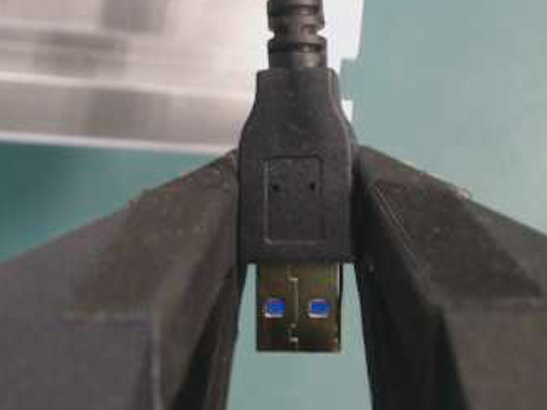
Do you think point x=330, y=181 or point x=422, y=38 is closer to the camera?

point x=330, y=181

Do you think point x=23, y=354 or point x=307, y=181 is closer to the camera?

point x=23, y=354

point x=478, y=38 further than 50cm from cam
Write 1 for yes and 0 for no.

0

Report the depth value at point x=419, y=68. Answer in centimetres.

21.5cm

